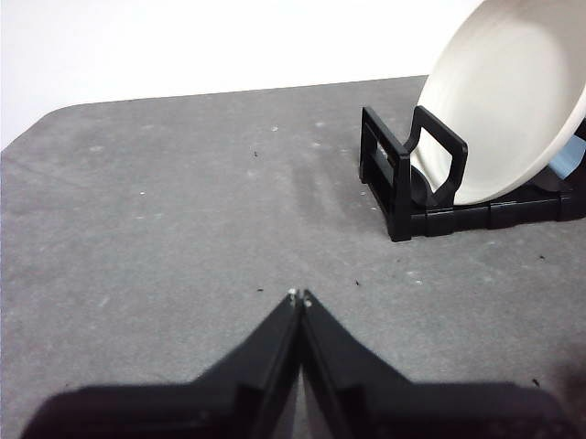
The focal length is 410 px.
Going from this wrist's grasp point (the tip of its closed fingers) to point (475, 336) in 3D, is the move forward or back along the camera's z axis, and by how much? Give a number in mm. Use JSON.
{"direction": "forward", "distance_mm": 132}

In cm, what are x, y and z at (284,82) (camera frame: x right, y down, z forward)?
(-2.9, -25.2, 76.0)

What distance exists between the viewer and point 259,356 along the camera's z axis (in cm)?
8.8

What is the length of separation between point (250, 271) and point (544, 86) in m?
0.274

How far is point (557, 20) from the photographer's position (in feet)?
1.078

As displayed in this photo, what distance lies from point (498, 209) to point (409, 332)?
0.501 ft

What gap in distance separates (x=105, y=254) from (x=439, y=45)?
0.680 metres

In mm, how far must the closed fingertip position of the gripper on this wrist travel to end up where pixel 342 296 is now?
172

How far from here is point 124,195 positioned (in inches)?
17.29

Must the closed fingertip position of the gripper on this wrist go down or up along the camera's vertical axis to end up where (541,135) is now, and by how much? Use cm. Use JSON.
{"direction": "up", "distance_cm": 9.0}

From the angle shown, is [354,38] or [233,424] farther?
[354,38]

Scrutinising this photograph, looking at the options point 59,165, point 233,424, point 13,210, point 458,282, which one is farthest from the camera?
point 59,165

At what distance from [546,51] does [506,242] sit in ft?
0.519

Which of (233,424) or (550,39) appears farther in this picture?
(550,39)

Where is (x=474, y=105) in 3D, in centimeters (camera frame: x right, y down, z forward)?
(17.0, -11.2, 40.6)

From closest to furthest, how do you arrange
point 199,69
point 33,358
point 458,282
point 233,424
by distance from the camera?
point 233,424 → point 33,358 → point 458,282 → point 199,69

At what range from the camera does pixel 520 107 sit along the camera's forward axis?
13.69 inches

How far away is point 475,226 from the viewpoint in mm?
362

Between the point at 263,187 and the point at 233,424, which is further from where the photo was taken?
the point at 263,187

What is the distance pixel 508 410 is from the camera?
0.172 ft

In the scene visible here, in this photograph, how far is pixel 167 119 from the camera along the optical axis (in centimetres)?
63.6

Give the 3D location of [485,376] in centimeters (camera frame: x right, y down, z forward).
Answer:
(10.7, 9.0, 24.1)

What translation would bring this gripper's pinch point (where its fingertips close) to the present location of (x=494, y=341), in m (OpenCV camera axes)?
(0.122, 0.049, 0.128)

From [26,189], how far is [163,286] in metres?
0.258

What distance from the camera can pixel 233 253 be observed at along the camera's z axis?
347mm

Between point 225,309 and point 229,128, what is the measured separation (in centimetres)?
36.0

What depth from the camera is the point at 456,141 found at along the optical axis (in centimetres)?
33.5
